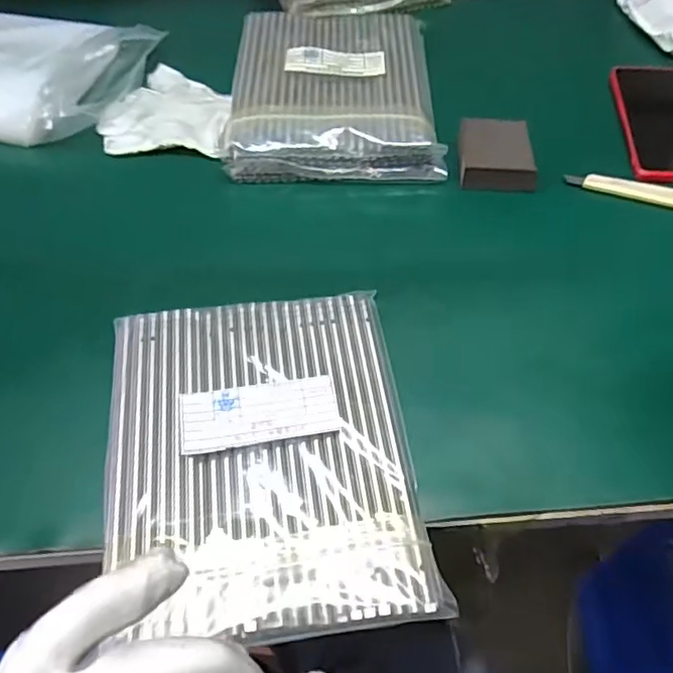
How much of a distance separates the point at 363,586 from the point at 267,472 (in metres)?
0.09

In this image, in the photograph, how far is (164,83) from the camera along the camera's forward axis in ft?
1.98

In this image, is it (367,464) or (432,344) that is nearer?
(367,464)

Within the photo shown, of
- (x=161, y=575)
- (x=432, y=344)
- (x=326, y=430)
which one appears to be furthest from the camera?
(x=432, y=344)

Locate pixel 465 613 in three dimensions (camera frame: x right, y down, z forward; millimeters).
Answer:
(104, 222, 468)

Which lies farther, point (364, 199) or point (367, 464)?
point (364, 199)

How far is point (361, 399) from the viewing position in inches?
15.51

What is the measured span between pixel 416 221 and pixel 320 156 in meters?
0.10

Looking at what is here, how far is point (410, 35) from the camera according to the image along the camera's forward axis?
59.5 cm

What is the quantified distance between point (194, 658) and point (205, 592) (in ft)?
0.53

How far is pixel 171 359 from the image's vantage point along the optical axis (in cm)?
41.0

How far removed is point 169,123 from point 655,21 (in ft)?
1.70

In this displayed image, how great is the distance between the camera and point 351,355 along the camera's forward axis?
41.5 centimetres

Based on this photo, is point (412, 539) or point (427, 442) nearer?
point (412, 539)

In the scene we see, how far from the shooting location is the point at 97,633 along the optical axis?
0.17 meters

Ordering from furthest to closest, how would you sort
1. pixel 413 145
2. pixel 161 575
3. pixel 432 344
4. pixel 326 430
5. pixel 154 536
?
pixel 413 145
pixel 432 344
pixel 326 430
pixel 154 536
pixel 161 575

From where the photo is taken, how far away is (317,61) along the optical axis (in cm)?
56.5

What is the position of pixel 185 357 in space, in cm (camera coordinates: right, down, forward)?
(-10.3, 1.4, 41.2)

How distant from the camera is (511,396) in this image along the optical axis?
0.40 meters

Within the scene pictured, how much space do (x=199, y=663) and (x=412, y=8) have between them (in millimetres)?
705

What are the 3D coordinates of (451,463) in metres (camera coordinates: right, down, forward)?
(0.074, 0.081, 0.375)

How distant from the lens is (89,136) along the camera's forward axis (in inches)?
22.39

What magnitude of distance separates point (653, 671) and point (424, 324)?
63.9cm
